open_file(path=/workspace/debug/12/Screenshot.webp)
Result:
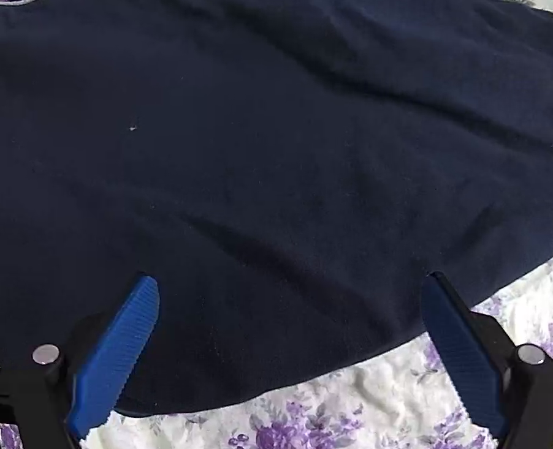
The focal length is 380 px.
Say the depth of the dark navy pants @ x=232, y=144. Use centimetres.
about 18 cm

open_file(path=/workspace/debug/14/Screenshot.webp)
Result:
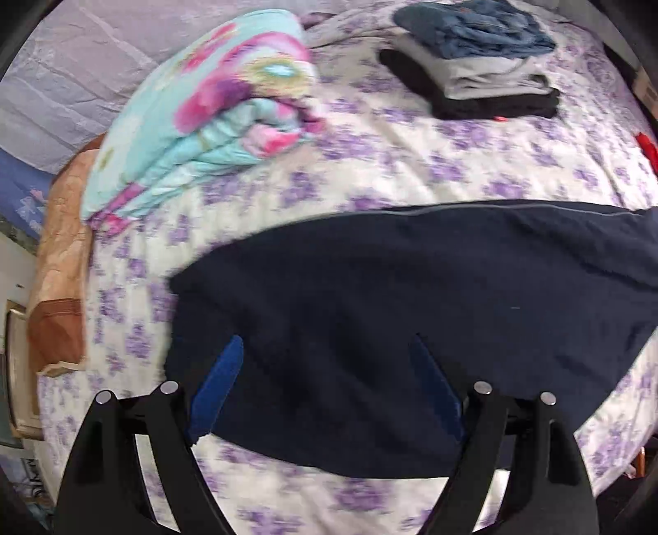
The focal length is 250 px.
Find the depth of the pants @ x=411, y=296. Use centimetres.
about 17 cm

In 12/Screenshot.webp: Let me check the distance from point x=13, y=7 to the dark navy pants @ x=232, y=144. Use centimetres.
about 17 cm

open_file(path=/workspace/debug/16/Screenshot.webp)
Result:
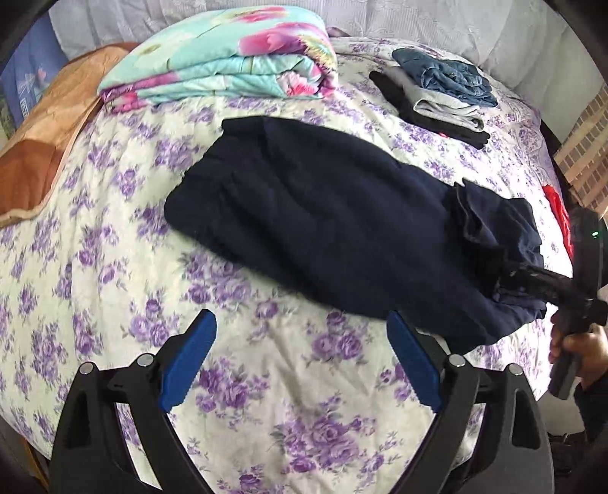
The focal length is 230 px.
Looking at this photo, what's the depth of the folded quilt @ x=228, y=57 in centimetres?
about 26 cm

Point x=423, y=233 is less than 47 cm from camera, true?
yes

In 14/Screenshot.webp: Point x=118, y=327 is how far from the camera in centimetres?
about 25 cm

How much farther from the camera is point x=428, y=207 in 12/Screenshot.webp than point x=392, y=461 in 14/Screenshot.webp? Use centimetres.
5 cm

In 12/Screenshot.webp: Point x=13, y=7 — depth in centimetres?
about 16 cm

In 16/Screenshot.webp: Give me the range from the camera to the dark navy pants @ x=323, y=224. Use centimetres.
about 20 cm

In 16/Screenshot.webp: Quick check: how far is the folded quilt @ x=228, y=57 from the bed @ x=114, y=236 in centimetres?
about 31 cm

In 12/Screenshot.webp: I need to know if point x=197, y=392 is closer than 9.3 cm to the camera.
no

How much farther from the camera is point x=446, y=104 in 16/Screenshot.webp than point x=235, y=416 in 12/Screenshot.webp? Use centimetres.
16 cm

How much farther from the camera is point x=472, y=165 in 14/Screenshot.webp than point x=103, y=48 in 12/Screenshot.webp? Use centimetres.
5 cm

